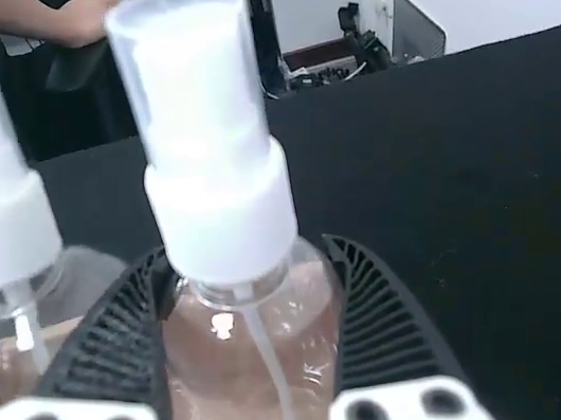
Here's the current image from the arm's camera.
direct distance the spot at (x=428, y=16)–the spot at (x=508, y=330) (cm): 99.0
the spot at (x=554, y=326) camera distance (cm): 18.7
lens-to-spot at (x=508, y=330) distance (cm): 18.8
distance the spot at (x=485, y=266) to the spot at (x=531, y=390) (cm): 5.5
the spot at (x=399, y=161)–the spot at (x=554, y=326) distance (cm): 11.2
